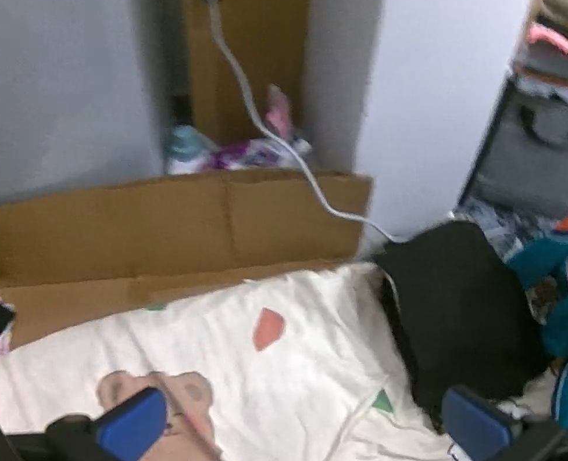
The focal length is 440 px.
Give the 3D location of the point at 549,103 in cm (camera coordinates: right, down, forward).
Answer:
(61.1, -32.0, 83.0)

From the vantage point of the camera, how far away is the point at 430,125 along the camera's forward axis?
2.147ft

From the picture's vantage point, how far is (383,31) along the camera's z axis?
0.521 metres

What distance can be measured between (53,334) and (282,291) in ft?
1.514

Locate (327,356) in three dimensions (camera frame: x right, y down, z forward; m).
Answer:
(0.073, 0.213, 0.696)

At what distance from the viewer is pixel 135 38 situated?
57.0 centimetres

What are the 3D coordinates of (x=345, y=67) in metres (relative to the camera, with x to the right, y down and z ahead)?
(0.096, -0.269, 0.659)

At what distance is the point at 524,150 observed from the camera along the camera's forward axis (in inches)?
34.98

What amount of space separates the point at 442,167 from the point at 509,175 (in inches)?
13.25

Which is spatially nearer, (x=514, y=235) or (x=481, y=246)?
(x=481, y=246)

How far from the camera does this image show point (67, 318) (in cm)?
75.5

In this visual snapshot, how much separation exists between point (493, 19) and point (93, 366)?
853 mm

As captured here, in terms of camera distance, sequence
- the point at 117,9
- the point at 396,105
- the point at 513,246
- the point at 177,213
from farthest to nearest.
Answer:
the point at 513,246 > the point at 177,213 > the point at 396,105 > the point at 117,9

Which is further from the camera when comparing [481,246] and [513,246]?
[513,246]

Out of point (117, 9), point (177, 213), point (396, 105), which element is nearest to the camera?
point (117, 9)

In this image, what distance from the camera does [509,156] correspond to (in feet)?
2.973

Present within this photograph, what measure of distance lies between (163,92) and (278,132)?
245mm

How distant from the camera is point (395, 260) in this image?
2.313 feet

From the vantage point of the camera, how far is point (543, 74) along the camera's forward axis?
2.311 ft

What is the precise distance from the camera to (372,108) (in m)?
0.615

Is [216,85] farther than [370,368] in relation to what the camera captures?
Yes

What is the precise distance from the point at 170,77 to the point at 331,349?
2.148ft

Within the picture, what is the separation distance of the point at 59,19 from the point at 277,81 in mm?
524
